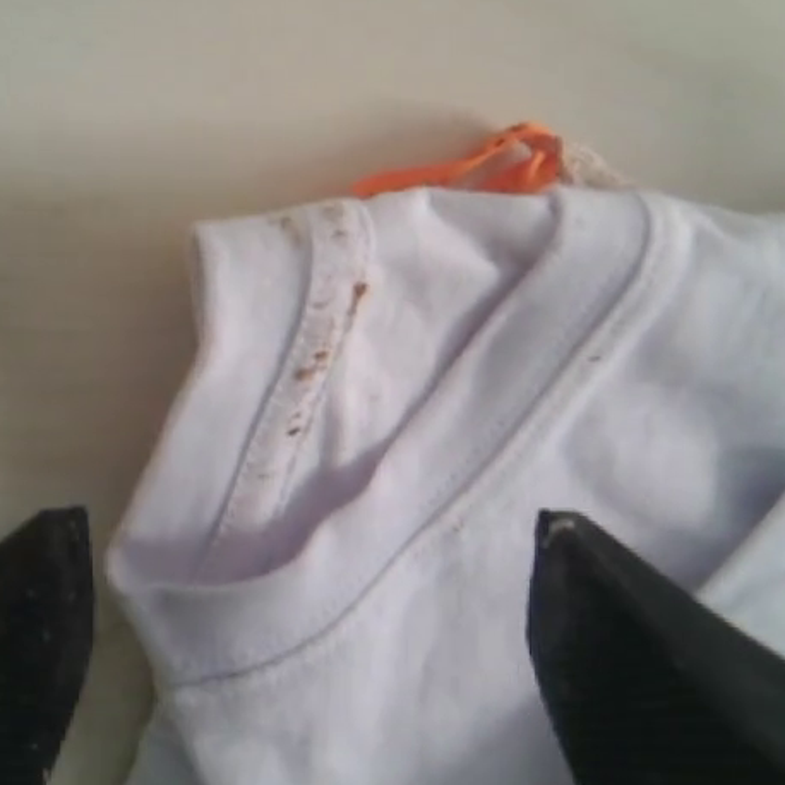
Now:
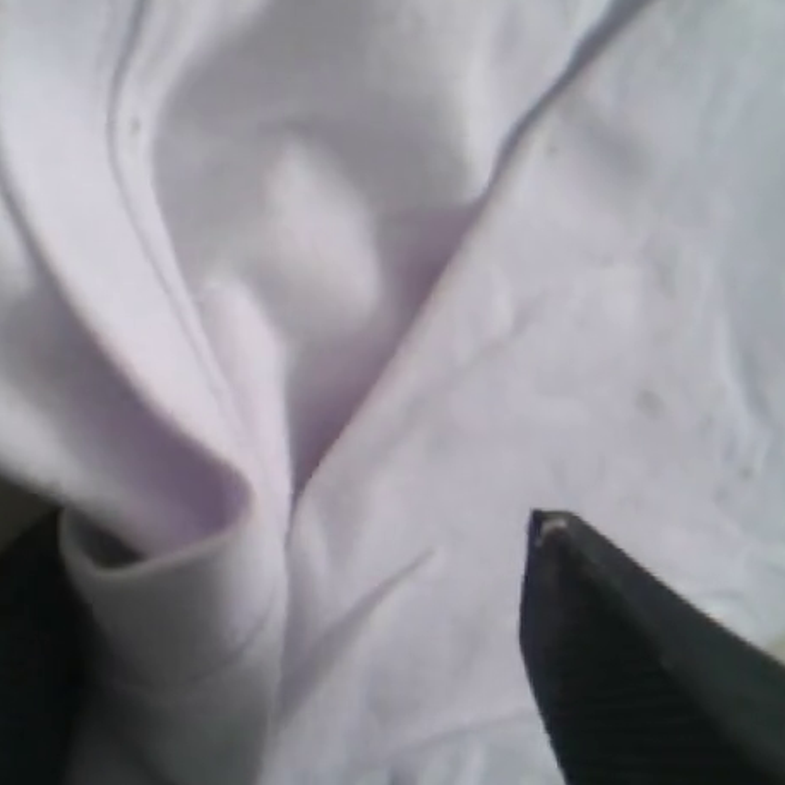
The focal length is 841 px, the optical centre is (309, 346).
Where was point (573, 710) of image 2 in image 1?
on the gripper
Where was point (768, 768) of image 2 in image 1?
on the gripper
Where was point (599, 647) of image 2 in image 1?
on the gripper
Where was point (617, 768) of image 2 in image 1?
on the gripper
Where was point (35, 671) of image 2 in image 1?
on the gripper
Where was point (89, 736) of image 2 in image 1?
moved
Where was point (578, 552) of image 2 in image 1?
on the gripper
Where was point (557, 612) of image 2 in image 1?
on the gripper
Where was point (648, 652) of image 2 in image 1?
on the gripper
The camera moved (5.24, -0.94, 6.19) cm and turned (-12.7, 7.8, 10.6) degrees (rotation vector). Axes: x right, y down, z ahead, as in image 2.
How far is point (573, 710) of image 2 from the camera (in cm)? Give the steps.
Same point in image 1: it moves with the camera, so can't triangulate
Estimated depth ≈ 10.1 cm
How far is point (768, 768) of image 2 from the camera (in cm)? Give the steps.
Same point in image 1: it moves with the camera, so can't triangulate
Estimated depth ≈ 6.2 cm
